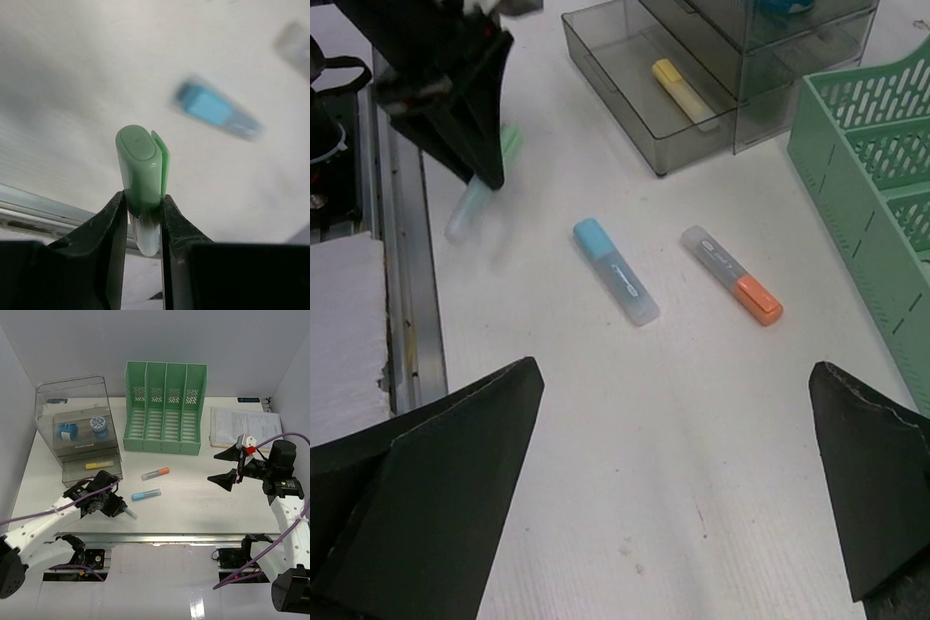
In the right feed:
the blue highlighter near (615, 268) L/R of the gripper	left
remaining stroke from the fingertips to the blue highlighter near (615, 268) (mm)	228
